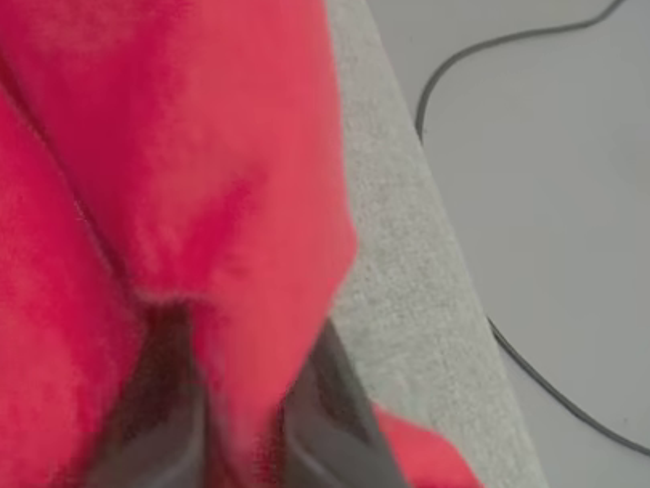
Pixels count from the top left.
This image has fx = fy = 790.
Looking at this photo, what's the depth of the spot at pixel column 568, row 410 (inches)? The distance between the lens and the spot at pixel column 568, row 410 is 28.5 inches.
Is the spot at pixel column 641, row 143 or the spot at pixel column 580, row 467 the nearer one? In the depth comparison of the spot at pixel column 641, row 143 and the spot at pixel column 580, row 467, the closer one is the spot at pixel column 580, row 467.
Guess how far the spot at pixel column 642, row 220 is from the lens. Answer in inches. The distance from the camera to the spot at pixel column 642, row 220 is 33.1 inches.
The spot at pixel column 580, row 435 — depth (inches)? In camera coordinates, the spot at pixel column 580, row 435 has a depth of 28.6 inches.
